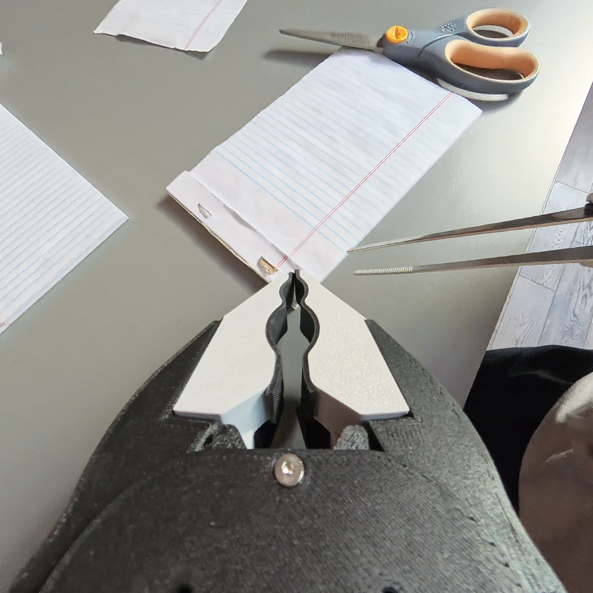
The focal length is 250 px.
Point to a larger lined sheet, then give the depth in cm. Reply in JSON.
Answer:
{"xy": [41, 205], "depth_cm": 18.4}

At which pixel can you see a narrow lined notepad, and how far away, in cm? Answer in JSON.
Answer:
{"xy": [324, 179], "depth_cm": 17.8}

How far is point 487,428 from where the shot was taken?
331 mm

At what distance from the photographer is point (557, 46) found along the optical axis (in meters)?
0.20

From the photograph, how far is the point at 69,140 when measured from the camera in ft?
0.66

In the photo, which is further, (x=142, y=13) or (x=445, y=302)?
(x=142, y=13)

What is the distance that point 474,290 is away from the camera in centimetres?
15.2

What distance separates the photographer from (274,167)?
0.18 metres

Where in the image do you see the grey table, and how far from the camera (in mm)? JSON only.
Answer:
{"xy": [96, 288], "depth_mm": 165}

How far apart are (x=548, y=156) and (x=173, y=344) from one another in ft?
0.93

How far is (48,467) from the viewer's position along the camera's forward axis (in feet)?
0.45

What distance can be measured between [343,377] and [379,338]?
0.02 meters

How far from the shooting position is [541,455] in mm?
234

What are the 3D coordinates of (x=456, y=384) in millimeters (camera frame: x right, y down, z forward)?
(89, 49, 138)

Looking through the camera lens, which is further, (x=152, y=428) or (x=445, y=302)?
(x=445, y=302)

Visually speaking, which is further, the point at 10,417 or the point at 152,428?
the point at 10,417

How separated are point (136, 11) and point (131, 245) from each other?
0.837 ft

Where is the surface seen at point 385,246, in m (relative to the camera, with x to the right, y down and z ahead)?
(0.058, -0.033, 0.163)

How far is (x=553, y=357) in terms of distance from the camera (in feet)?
1.12

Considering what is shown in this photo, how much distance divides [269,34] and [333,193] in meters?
0.18
